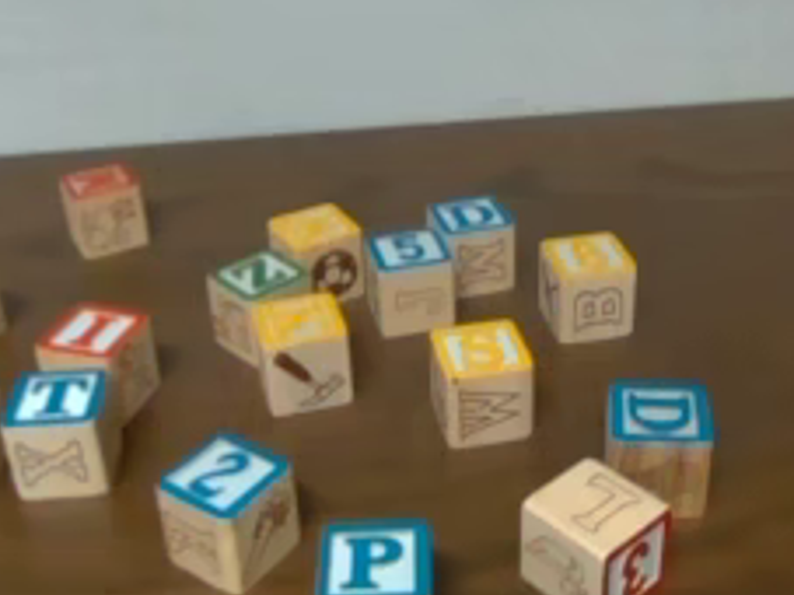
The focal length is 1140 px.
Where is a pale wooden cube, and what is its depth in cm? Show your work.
Pixel: (225, 495)
Endpoints: (175, 564), (282, 457)
Size in pixels = √((282 - 175)² + (564 - 457)²) = 151 px
Physical size ≈ 4.6 cm
Depth = focal length · physical size / size in pixels = 1140 · 4.6 / 151 = 34.7 cm
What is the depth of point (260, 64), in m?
0.60
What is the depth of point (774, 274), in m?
0.48
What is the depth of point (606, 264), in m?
0.43
